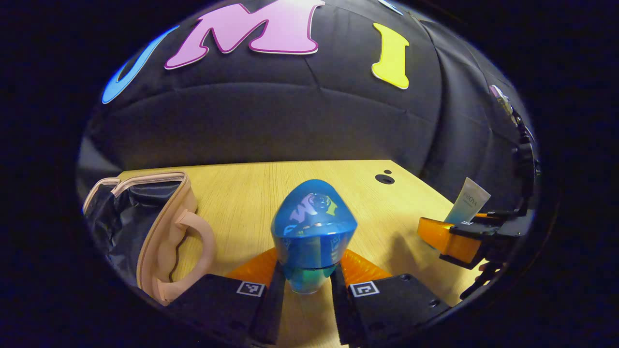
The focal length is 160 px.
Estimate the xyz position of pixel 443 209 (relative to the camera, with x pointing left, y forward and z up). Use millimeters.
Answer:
(-323, 277, -89)

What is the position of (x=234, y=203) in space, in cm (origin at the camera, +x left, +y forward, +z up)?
(14.7, 26.5, -5.5)

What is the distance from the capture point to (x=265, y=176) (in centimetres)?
36.6

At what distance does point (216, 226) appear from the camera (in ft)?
0.67

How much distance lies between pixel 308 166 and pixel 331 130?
0.13 metres

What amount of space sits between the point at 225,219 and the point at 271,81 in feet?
1.06

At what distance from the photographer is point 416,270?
5.69 inches

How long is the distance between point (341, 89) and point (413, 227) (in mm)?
375

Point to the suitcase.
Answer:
[145,232]

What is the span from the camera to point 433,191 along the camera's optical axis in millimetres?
354

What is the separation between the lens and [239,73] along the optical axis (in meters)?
0.23

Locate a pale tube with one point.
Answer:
[467, 201]

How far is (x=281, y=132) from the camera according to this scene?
372mm

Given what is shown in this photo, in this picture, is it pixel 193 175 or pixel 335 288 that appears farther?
pixel 193 175

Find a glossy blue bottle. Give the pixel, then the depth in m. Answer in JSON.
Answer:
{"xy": [313, 232], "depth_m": 0.066}

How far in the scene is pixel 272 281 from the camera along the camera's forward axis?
74 mm

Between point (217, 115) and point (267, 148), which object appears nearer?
point (217, 115)

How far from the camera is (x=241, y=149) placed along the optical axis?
14.96 inches

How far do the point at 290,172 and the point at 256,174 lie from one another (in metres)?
0.09

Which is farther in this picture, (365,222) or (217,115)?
(217,115)
